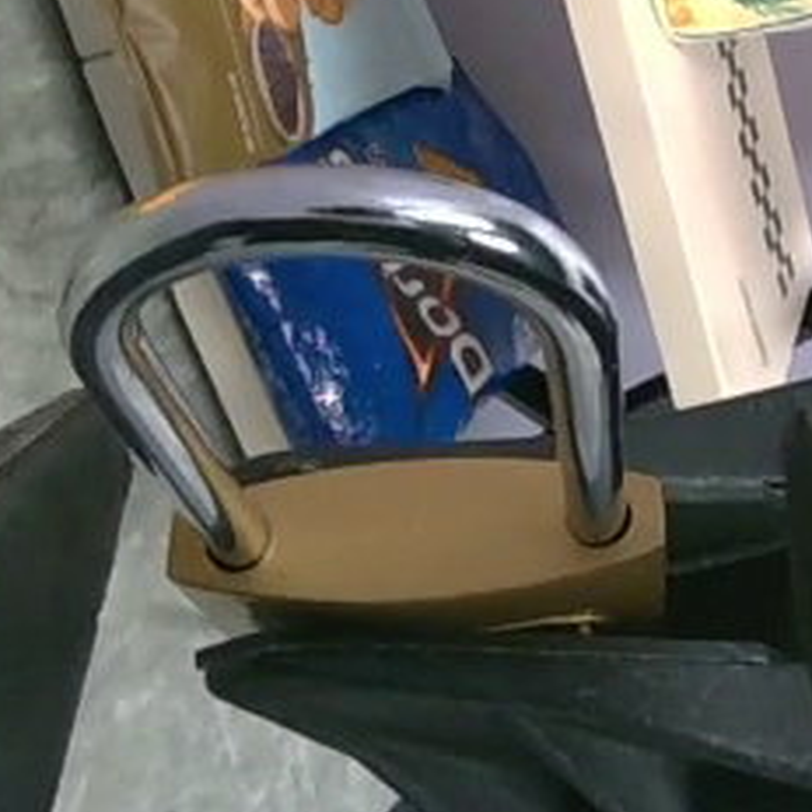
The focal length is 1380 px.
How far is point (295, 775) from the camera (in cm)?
62.9
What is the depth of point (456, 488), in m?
0.160
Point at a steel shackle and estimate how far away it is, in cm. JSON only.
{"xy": [376, 215], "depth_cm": 10.1}
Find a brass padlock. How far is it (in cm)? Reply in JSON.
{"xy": [421, 540], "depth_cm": 15.6}
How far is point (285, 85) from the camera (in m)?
0.583
